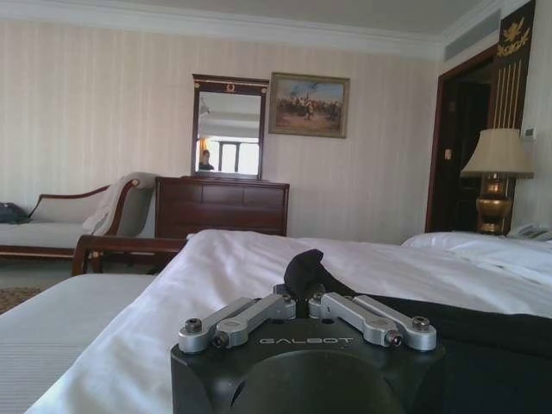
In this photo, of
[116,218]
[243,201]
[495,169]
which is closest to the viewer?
[495,169]

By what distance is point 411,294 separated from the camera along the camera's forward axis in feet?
2.493

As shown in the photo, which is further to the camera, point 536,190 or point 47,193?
point 47,193

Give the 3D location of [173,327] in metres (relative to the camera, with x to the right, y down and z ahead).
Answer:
(-0.158, 0.176, 0.515)

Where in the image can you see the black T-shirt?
(305,272)

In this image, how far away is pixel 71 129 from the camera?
3274 millimetres

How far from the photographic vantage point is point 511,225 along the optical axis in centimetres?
248.3

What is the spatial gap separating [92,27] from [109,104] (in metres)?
0.737

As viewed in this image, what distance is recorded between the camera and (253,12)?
3.279 m

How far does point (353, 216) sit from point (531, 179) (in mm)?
1627

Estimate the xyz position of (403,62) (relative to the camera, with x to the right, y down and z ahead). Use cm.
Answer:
(131.3, -156.4, 354.2)

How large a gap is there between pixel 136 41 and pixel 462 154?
3435 mm

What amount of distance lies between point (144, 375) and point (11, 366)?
20.24 inches

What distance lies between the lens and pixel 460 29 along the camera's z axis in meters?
3.236

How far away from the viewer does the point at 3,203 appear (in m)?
2.982

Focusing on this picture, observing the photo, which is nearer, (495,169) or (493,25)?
(495,169)

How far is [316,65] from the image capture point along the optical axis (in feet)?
11.361

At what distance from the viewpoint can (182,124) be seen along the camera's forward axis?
3.375 meters
